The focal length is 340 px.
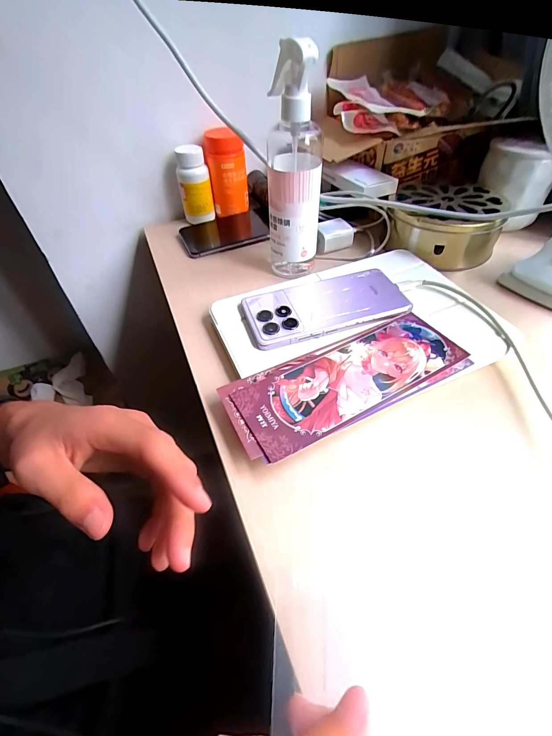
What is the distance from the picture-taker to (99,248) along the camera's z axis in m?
0.519

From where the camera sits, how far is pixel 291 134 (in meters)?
0.315

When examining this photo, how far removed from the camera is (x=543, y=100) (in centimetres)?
25.9

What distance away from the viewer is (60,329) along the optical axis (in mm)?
961

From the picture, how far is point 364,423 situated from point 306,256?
21.2 cm

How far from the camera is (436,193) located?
42.2cm

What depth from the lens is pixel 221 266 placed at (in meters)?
0.434

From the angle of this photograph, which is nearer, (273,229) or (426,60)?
(273,229)

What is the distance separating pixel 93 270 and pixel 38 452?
436 mm

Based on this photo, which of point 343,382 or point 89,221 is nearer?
point 343,382

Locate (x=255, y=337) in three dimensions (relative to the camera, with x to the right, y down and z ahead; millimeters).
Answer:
(-19, -28, 307)

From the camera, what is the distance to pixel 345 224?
43.6 centimetres

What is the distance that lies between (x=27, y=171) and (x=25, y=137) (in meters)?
0.041

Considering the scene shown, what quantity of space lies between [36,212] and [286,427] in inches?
18.28

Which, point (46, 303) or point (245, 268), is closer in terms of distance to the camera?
point (245, 268)

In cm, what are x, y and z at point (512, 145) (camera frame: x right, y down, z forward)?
(28.2, -26.6, 40.5)

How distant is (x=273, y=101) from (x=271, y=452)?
1.086ft

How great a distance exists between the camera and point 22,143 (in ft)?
1.317

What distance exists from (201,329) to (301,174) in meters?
0.179

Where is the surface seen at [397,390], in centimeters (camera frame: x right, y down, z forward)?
(9.6, 1.7, 26.9)

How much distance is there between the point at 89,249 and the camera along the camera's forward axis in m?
0.513

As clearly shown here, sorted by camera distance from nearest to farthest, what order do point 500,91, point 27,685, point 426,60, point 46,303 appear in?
point 27,685, point 500,91, point 426,60, point 46,303

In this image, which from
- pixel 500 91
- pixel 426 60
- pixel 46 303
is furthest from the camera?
pixel 46 303
